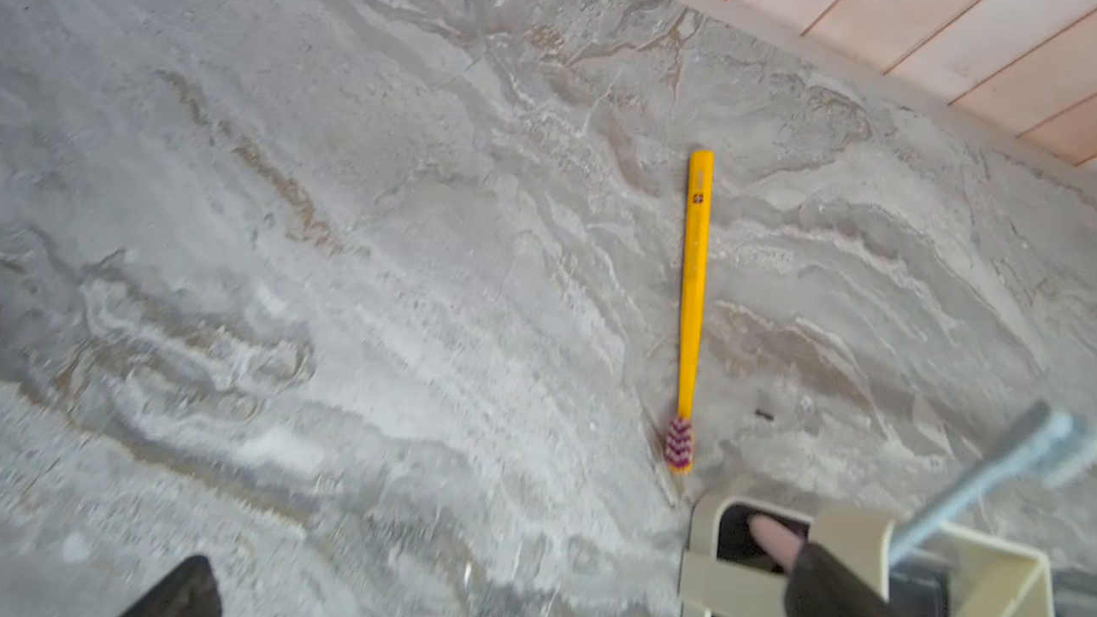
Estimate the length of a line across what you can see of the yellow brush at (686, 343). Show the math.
Real size ≈ 17.3 cm
Endpoints: (678, 473), (700, 150)
Size in the image = √((700 − 678)² + (473 − 150)²) = 324 px
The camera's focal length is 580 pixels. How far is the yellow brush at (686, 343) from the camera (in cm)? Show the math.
Depth = focal length × real size / size in the image = 580 × 17.3 / 324 = 31.0 cm
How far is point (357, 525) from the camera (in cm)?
25.2
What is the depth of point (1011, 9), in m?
0.379
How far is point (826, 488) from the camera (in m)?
0.315
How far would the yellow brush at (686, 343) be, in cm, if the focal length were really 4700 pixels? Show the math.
Depth = focal length × real size / size in the image = 4700 × 17.3 / 324 = 251.0 cm
